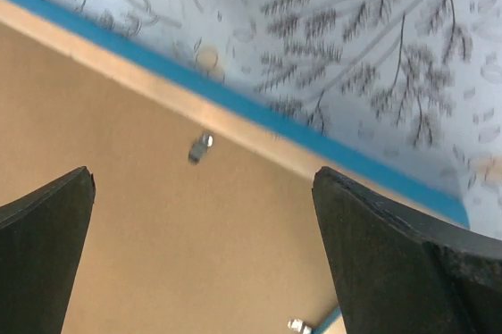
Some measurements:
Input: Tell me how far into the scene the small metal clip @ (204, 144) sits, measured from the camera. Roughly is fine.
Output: 22 cm
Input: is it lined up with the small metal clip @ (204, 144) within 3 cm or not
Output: no
